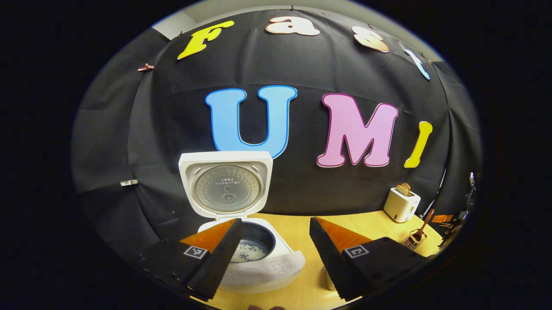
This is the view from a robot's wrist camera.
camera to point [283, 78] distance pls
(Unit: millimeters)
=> Around 400 mm
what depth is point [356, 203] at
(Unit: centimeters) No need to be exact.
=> Around 57 cm
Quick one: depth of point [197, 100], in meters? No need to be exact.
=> Around 0.45 m
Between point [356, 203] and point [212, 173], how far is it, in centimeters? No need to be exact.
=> Around 66 cm
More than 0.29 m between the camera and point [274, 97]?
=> Yes
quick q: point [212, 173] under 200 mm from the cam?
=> No
